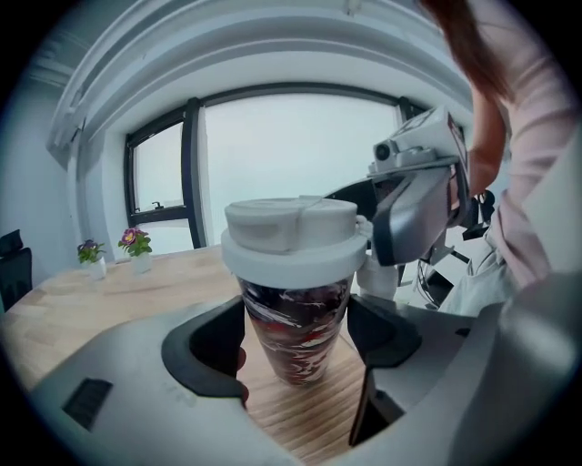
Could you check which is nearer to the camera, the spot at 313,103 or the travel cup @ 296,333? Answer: the travel cup @ 296,333
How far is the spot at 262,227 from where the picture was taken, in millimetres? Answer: roughly 73 mm
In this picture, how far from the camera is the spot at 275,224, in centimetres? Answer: roughly 7.1 cm
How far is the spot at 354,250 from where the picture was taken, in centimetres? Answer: roughly 7.9 cm
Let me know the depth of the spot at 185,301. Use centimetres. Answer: roughly 22.5 cm
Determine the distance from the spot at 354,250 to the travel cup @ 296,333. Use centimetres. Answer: roughly 7.6 cm
